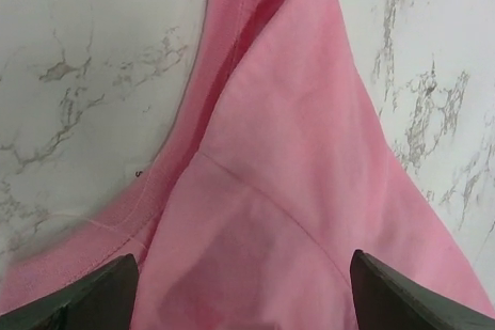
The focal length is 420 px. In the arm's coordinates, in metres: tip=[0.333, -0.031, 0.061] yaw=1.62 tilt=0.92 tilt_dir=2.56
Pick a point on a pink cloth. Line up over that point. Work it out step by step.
Pink cloth: at (276, 178)
Where the gripper would land: (184, 243)
Gap right in the image ≈ 0.049 m
Gap up in the image ≈ 0.026 m
Image right, in the arm's axes = (cos(yaw), sin(yaw)) = (cos(1.62), sin(1.62)) = (-0.049, 0.999)
Image up, in the arm's axes = (-sin(yaw), cos(yaw)) = (-0.999, -0.049)
Move = gap right * image right + gap up * image up = 0.049 * (-0.049, 0.999) + 0.026 * (-0.999, -0.049) = (-0.028, 0.048) m
New position = tip + move = (0.333, -0.031) + (-0.028, 0.048) = (0.305, 0.017) m
Distance to move = sqrt((-0.028)^2 + 0.048^2) = 0.056 m
Lined up already (within 0.02 m)? 0.056 >= 0.02, so no
